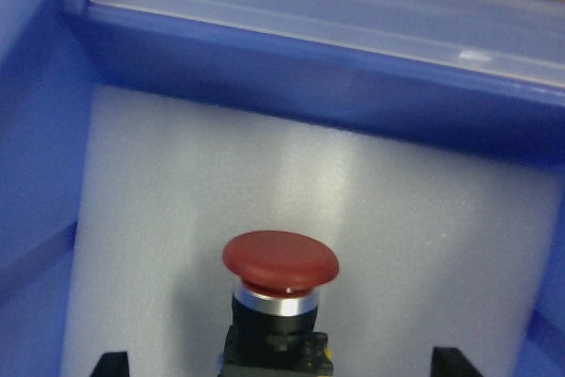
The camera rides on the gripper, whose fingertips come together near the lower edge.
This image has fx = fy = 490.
(1) Where do I need to move, side to side and up and down, to be pointing at the red-capped button?
Solution: right: 1 mm, up: 31 mm
(2) how far ahead of the gripper tips is the red-capped button along its axis
Solution: about 9 mm
